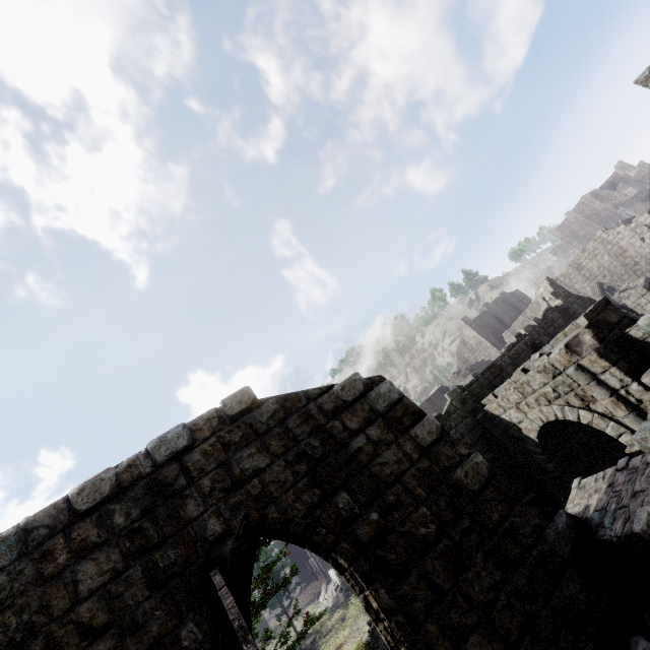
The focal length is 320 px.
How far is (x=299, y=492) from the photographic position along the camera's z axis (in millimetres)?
5059

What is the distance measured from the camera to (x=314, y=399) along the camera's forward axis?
19.5 ft

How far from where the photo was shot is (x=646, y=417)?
25.2 ft

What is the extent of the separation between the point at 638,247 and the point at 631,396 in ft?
85.2

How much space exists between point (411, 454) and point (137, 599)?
4.33 meters

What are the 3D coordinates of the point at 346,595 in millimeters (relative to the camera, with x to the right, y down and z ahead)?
(1636, 20274, 24344)

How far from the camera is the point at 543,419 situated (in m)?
10.1

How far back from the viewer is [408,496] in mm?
5145

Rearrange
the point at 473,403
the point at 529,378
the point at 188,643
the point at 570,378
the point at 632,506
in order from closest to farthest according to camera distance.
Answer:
1. the point at 188,643
2. the point at 632,506
3. the point at 570,378
4. the point at 529,378
5. the point at 473,403

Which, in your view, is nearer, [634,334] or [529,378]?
[634,334]

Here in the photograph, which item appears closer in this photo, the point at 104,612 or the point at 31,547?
the point at 104,612

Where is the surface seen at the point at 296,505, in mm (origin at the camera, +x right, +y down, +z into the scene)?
(-441, 2745, 4949)

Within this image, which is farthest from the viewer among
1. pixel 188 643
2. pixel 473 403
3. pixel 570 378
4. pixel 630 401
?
pixel 473 403

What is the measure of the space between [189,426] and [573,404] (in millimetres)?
9990

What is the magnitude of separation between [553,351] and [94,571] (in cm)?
1121

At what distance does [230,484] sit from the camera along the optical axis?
16.5 feet

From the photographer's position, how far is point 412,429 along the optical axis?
575 cm

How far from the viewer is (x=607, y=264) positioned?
90.4ft

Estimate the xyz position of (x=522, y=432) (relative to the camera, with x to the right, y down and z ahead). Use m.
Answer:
(6.80, 3.69, 11.18)

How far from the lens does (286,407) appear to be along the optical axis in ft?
19.1

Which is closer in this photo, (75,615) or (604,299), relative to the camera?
(75,615)

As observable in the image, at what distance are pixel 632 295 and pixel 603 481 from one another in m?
19.6

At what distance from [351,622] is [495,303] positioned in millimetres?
40575
